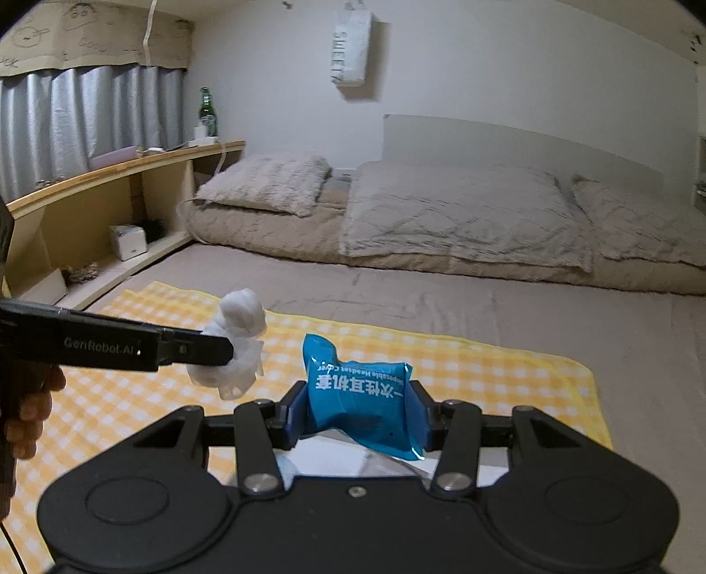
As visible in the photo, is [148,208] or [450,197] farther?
[148,208]

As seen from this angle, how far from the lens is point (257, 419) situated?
83mm

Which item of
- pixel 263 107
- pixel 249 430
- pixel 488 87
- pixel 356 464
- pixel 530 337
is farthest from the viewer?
pixel 263 107

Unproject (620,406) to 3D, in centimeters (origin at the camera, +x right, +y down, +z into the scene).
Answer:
(42.3, 16.5, 39.1)

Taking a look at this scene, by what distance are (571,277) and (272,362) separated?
2.519 feet

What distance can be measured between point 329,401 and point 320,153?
1189mm

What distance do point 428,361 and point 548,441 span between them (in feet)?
1.480

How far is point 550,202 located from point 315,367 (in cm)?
95.4

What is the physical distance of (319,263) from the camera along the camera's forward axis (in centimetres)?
87.9

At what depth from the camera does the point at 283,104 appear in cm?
105.8

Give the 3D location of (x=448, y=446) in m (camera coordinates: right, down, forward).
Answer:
(0.020, 0.032, 0.069)

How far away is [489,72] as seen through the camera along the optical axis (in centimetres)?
85.8

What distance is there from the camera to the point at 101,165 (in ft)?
2.002

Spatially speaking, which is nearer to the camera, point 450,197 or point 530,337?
point 530,337

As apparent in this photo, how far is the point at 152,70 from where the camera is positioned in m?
0.826

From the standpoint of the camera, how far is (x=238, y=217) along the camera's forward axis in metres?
0.912

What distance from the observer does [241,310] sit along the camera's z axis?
0.190 metres

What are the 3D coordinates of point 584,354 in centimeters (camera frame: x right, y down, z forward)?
(42.7, 9.4, 51.5)

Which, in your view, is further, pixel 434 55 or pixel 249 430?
pixel 434 55

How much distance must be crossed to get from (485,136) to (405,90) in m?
0.321

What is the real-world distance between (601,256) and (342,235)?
736 mm

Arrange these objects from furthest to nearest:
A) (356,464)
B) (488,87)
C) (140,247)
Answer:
(488,87), (140,247), (356,464)

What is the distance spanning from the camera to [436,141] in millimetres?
1022
